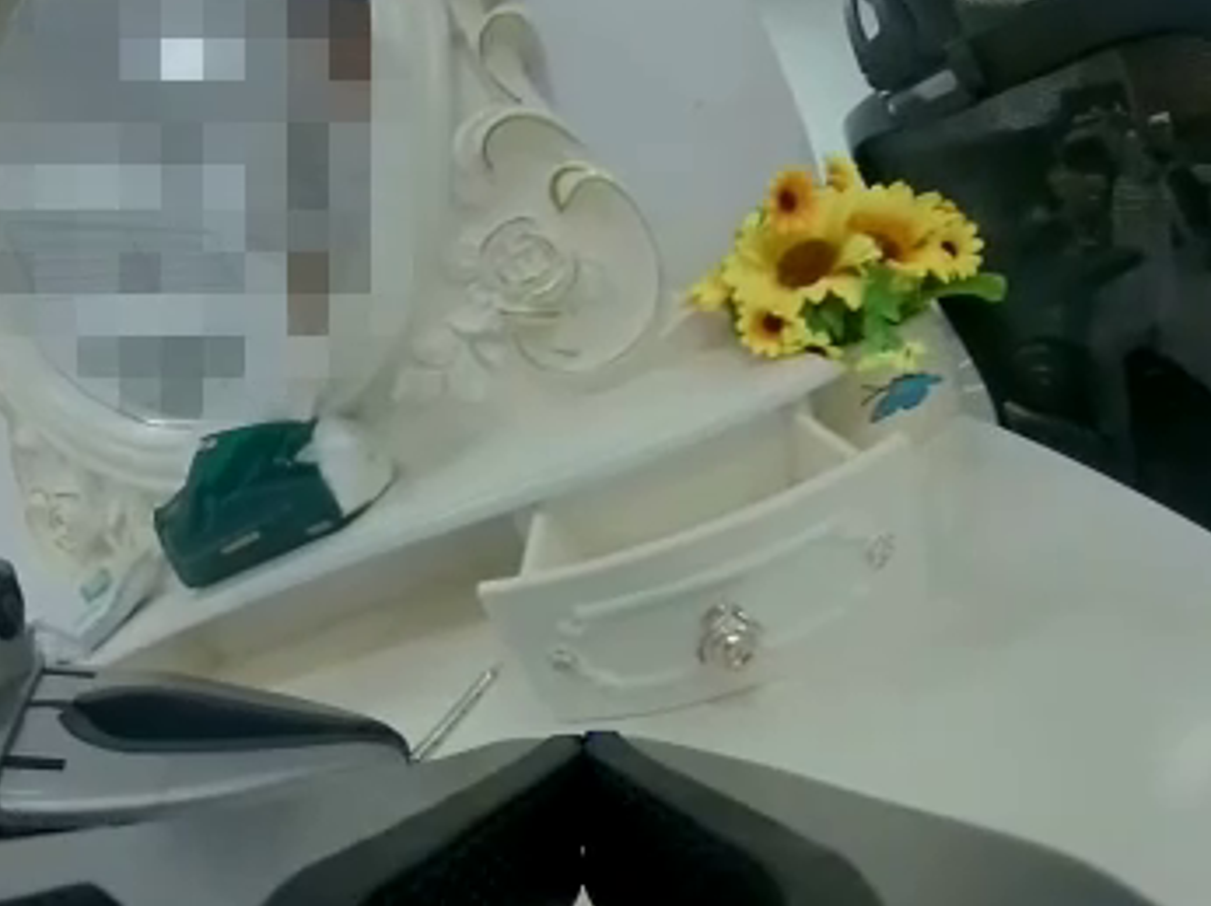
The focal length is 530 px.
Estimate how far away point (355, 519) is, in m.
0.326
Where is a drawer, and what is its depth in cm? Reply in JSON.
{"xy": [764, 557], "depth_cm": 17.6}
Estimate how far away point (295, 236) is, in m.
0.352
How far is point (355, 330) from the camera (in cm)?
34.1
